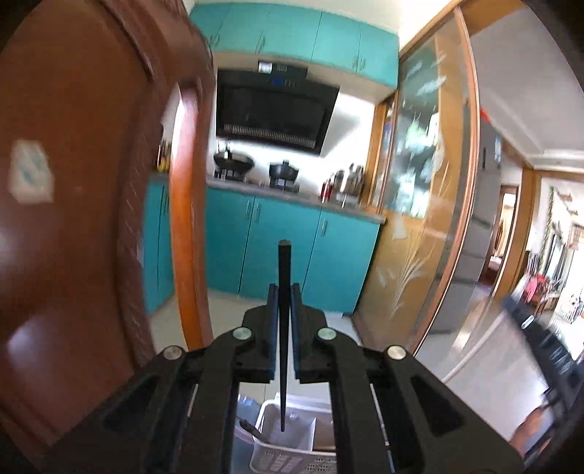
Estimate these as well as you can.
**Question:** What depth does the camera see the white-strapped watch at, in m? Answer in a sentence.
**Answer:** This photo doesn't show any white-strapped watch.

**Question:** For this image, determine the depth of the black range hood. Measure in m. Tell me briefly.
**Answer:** Around 1.5 metres.

